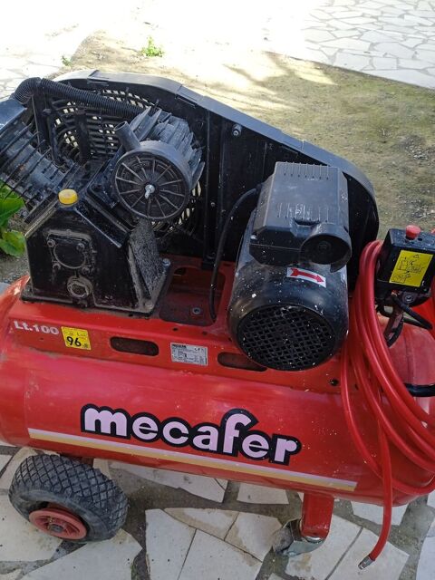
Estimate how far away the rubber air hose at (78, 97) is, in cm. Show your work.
Opposite edges: (15, 89), (142, 110)
Real size ≈ 20.7 cm
Size in the image = √((142 − 15)² + (110 − 89)²) = 129 px
Focal length ≈ 470 px
Depth = focal length × real size / size in the image = 470 × 20.7 / 129 = 75.4 cm
